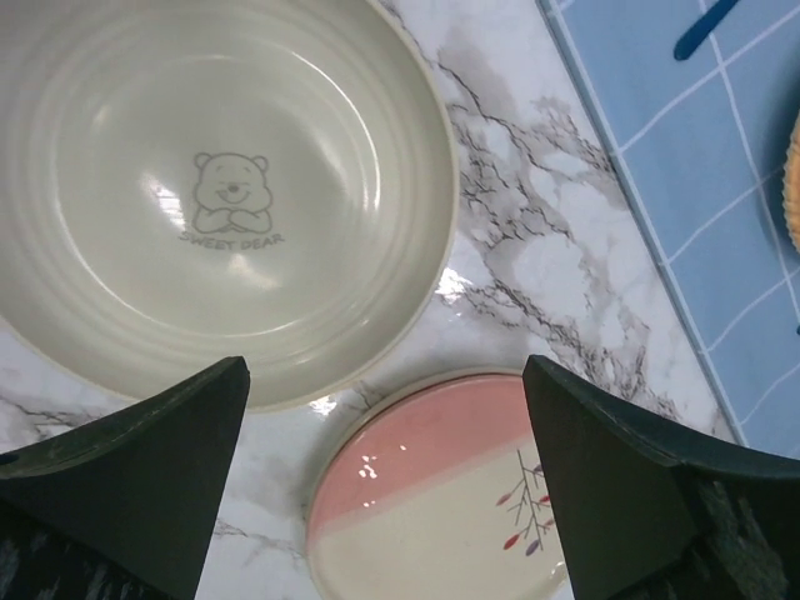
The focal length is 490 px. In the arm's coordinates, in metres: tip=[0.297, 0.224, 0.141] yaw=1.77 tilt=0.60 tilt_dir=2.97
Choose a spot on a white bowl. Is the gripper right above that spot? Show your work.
White bowl: pixel (229, 171)
Spot straight below the gripper: (335, 271)
Error right in the image ≈ -0.049 m
Error up in the image ≈ 0.053 m
Image right, in the arm's axes = (cos(yaw), sin(yaw)) = (cos(1.77), sin(1.77)) = (-0.198, 0.980)
Image up, in the arm's axes = (-sin(yaw), cos(yaw)) = (-0.980, -0.198)
Move = error right * image right + error up * image up = -0.049 * (-0.198, 0.980) + 0.053 * (-0.980, -0.198) = (-0.042, -0.059) m
Target = tip + move = (0.297, 0.224) + (-0.042, -0.059) = (0.255, 0.165) m
Distance to move = sqrt((-0.042)^2 + (-0.059)^2) = 0.072 m
Lined up (within 0.02 m)? 0.072 >= 0.02, so no
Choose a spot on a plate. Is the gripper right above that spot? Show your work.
Plate: pixel (431, 509)
Spot straight below the gripper: (335, 271)
Error right in the image ≈ 0.052 m
Error up in the image ≈ -0.158 m
Image right, in the arm's axes = (cos(yaw), sin(yaw)) = (cos(1.77), sin(1.77)) = (-0.198, 0.980)
Image up, in the arm's axes = (-sin(yaw), cos(yaw)) = (-0.980, -0.198)
Move = error right * image right + error up * image up = 0.052 * (-0.198, 0.980) + (-0.158) * (-0.980, -0.198) = (0.145, 0.082) m
Target = tip + move = (0.297, 0.224) + (0.145, 0.082) = (0.442, 0.306) m
Distance to move = sqrt(0.145^2 + 0.082^2) = 0.167 m
Lined up (within 0.02 m)? 0.167 >= 0.02, so no
